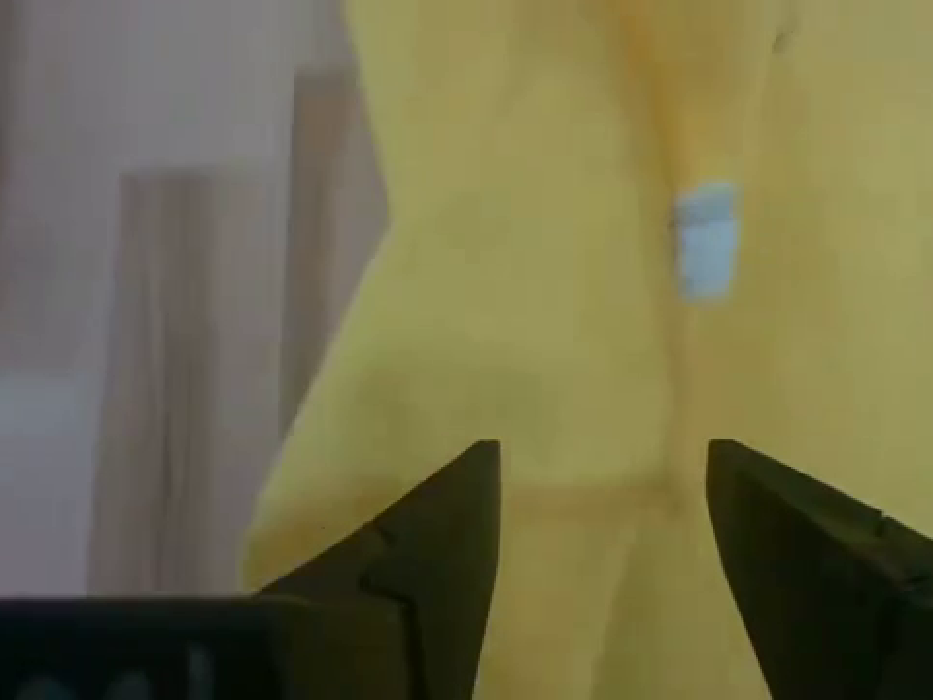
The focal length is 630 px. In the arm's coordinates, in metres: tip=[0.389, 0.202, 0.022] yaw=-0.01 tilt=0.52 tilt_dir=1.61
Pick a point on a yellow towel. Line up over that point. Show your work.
Yellow towel: at (924, 352)
Where the gripper would land: (594, 459)
Gap right in the image ~ 0.078 m
Gap up in the image ~ 0.025 m
Image right, in the arm's axes = (cos(yaw), sin(yaw)) = (cos(-0.01), sin(-0.01)) = (1.000, -0.010)
Image up, in the arm's axes = (-sin(yaw), cos(yaw)) = (0.010, 1.000)
Move = gap right * image right + gap up * image up = 0.078 * (1.000, -0.010) + 0.025 * (0.010, 1.000) = (0.078, 0.024) m
Goal = tip + move = (0.389, 0.202) + (0.078, 0.024) = (0.467, 0.226) m
Length of the move = sqrt(0.078**2 + 0.024**2) = 0.082 m
Lined up before the move (within 0.02 m)? 0.082 >= 0.02, so no
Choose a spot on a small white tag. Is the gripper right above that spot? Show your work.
Small white tag: at (708, 226)
Where the gripper would land: (594, 459)
Gap right in the image ~ 0.027 m
Gap up in the image ~ 0.054 m
Image right, in the arm's axes = (cos(yaw), sin(yaw)) = (cos(-0.01), sin(-0.01)) = (1.000, -0.010)
Image up, in the arm's axes = (-sin(yaw), cos(yaw)) = (0.010, 1.000)
Move = gap right * image right + gap up * image up = 0.027 * (1.000, -0.010) + 0.054 * (0.010, 1.000) = (0.028, 0.054) m
Goal = tip + move = (0.389, 0.202) + (0.028, 0.054) = (0.417, 0.256) m
Length of the move = sqrt(0.028**2 + 0.054**2) = 0.061 m
Lined up (within 0.02 m)? 0.061 >= 0.02, so no
